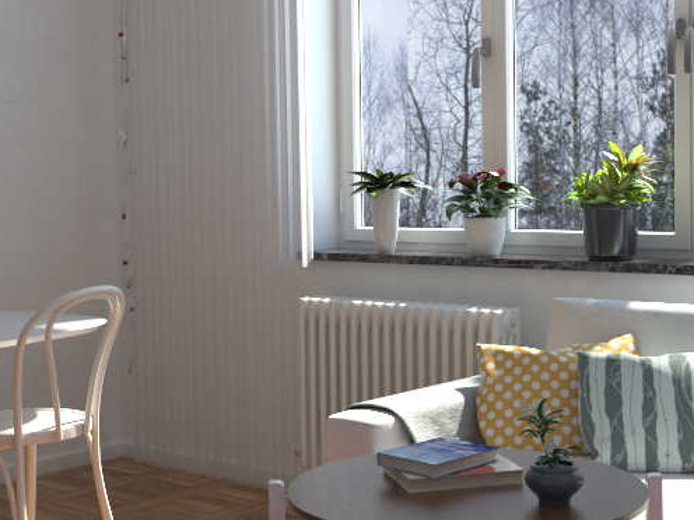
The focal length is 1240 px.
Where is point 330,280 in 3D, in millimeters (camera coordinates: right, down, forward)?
(-60, 76, 4702)

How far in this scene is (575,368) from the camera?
337 cm

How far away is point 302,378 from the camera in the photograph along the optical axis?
4.52 meters

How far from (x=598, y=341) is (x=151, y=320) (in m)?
2.33

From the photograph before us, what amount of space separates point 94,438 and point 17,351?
0.45 m

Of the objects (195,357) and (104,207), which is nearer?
(195,357)

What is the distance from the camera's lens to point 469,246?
4315mm

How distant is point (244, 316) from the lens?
4896 millimetres

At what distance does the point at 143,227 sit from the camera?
5.26m

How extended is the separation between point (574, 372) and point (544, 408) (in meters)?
1.37

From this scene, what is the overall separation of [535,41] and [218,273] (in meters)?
1.58

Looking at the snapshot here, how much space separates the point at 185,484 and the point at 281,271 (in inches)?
38.3

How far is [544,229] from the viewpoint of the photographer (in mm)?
4369

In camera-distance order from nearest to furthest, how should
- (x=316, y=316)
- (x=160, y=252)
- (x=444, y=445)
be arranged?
(x=444, y=445) → (x=316, y=316) → (x=160, y=252)

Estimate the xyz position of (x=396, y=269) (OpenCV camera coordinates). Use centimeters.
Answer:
(18, 3, 449)

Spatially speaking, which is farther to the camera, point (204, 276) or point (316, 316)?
point (204, 276)

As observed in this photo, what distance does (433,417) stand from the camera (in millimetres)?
3284

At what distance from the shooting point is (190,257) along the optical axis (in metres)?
5.11

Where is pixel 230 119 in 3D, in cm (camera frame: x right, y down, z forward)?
(-46, -56, 492)

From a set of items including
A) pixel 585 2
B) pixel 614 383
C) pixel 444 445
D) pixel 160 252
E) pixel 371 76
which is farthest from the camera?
pixel 160 252

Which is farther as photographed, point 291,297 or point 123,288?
point 123,288

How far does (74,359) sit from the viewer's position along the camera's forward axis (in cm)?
535

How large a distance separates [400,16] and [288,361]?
139 cm
